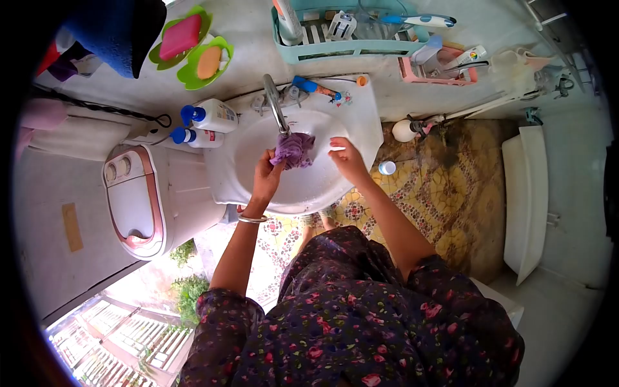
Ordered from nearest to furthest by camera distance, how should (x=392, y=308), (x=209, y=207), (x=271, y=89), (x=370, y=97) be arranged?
(x=392, y=308)
(x=271, y=89)
(x=370, y=97)
(x=209, y=207)

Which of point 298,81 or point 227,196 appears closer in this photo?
point 298,81

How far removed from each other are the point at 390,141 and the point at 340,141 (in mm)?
1078

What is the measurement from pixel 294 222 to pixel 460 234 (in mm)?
1517

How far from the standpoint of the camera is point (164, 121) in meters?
0.494

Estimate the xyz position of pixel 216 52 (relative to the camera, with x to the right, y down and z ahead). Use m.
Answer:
(-0.183, -0.254, 0.259)

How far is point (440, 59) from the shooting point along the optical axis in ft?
1.293

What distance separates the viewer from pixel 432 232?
1.470 meters

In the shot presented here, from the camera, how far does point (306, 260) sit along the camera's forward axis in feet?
2.483

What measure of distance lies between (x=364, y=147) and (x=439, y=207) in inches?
49.63

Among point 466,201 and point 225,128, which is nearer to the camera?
point 225,128

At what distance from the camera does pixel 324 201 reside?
25.18 inches

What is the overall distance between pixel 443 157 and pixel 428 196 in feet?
1.216

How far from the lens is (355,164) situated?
439 millimetres

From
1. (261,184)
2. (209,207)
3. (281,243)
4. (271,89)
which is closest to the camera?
(271,89)

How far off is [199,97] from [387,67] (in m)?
0.611

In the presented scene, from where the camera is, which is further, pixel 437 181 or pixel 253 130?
pixel 437 181

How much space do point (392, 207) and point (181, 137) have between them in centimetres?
51.3

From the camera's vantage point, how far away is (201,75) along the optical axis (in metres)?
0.264

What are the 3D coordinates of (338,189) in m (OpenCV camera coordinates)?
(0.068, -0.009, 0.631)

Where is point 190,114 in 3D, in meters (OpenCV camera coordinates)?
(-0.272, -0.168, 0.342)

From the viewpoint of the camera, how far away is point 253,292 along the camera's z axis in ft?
4.798

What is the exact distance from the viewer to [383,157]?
54.55 inches
